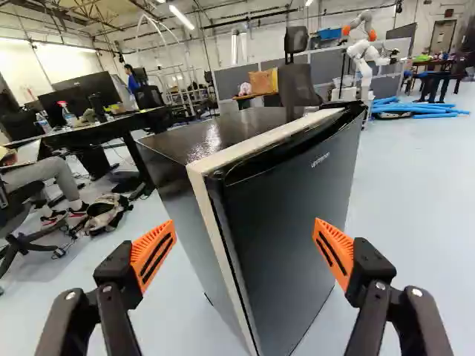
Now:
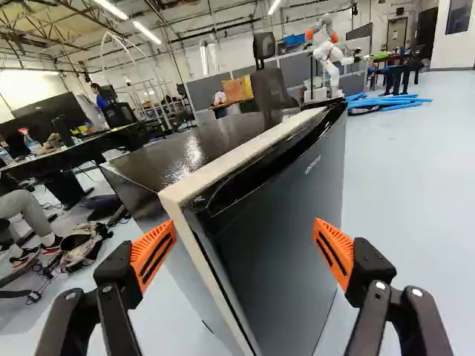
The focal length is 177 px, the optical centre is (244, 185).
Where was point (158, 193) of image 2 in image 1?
[186, 166]
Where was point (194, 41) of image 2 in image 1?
[226, 28]
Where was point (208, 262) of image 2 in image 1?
[218, 225]
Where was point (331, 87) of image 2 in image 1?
[361, 87]
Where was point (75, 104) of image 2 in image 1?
[110, 83]
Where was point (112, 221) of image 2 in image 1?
[133, 195]
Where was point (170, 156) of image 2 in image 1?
[196, 139]
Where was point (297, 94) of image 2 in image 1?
[324, 92]
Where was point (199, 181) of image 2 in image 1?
[219, 159]
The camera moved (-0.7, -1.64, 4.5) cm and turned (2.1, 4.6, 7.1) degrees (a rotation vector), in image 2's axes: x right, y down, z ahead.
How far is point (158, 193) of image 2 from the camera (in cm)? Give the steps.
Match in image 1: (186, 166)
Lens distortion: small
Corrected for the turn = (186, 166) rotated by (-2.1, -4.6, -7.1) degrees = (168, 180)
Shift in y = 180 − 193 = -13 px
Pixels from centre = 180 − 185 = -5 px
Depth = (focal length × move down − pixels from centre × move ahead) / shift = (177 × (-1.64) − (-5) × 4.5) / (-13) = (-290.28 − (-22.5)) / (-13) = -267.78 / (-13) = 20.6 cm
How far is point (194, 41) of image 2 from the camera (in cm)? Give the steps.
Match in image 1: (226, 28)
Lens distortion: small
Corrected for the turn = (226, 28) rotated by (-2.1, -4.6, -7.1) degrees = (194, 41)
Shift in x = 194 − 194 = 0 px, too small to triangulate
Depth by eye ≈ 683.1 cm
